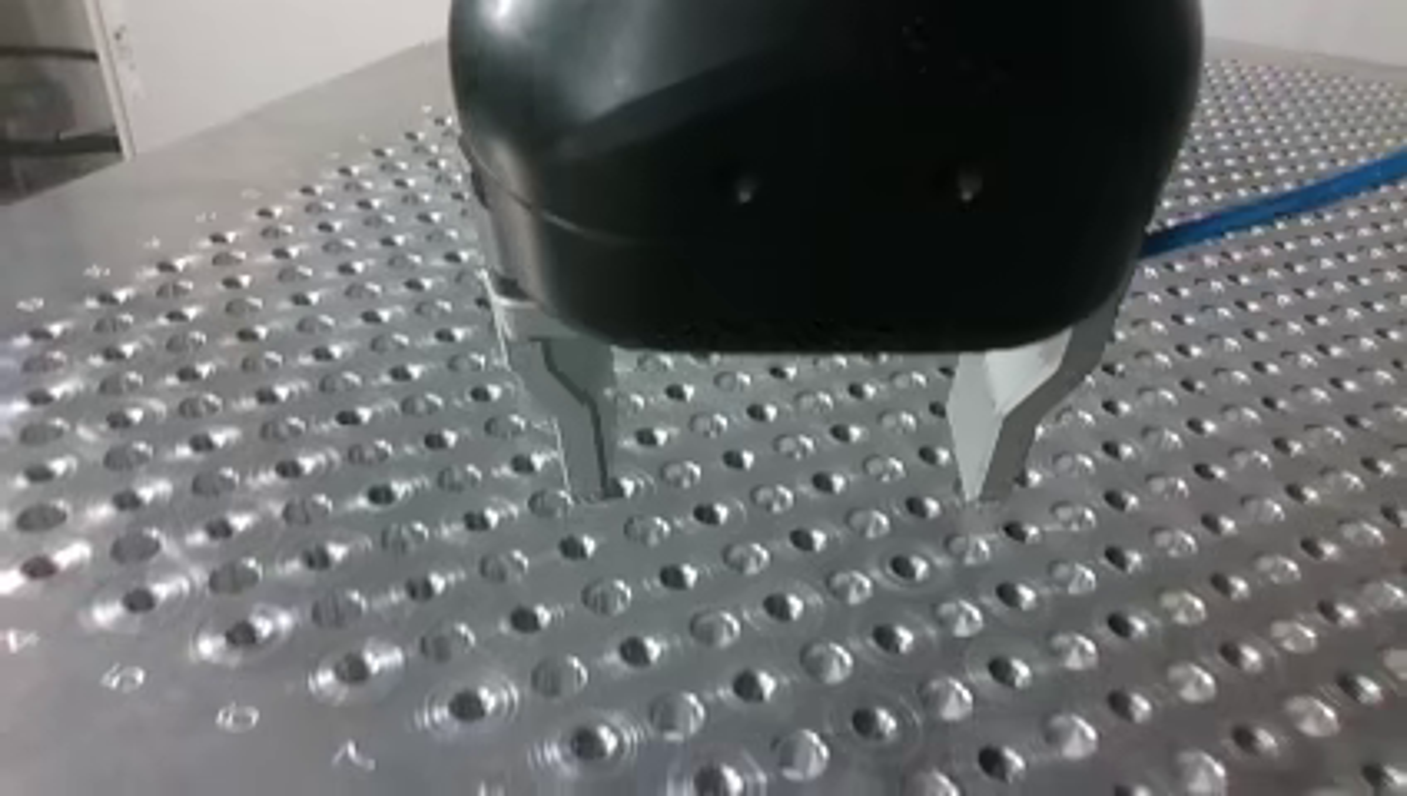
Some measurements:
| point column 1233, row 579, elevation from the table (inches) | 0.0 |
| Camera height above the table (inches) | 5.0 |
